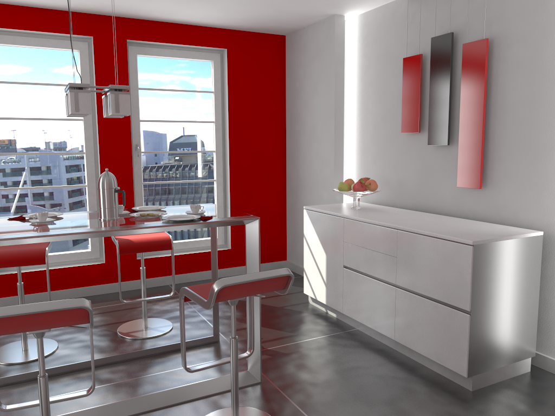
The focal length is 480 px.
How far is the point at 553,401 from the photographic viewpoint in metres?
2.64

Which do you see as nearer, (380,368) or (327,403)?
(327,403)

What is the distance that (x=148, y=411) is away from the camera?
257 cm

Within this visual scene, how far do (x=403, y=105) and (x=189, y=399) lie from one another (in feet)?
8.94

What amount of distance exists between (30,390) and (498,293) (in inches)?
109

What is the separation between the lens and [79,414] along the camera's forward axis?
2.47 metres

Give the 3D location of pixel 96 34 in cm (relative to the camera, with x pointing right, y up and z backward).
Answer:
(-164, 157, -437)

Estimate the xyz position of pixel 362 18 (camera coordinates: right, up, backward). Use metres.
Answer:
(0.78, 1.73, -4.39)

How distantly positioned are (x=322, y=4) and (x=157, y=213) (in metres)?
2.42

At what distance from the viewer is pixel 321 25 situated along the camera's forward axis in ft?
15.2

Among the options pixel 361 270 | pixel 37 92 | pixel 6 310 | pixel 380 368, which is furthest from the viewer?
pixel 37 92

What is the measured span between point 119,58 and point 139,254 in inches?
75.6

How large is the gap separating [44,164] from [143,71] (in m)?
1.29

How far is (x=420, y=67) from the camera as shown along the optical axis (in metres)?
3.72

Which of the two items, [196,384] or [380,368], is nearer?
[196,384]

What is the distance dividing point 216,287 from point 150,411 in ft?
3.42

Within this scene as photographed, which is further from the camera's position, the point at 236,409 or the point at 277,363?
the point at 277,363

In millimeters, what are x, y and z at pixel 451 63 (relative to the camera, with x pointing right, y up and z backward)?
(1254, 1039, -3458)

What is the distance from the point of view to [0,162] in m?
4.24

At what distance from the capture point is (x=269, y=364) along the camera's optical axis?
10.2 ft

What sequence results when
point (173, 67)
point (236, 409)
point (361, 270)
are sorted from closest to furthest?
point (236, 409) → point (361, 270) → point (173, 67)

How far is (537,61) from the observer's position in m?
2.93

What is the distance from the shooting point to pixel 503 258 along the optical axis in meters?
2.76
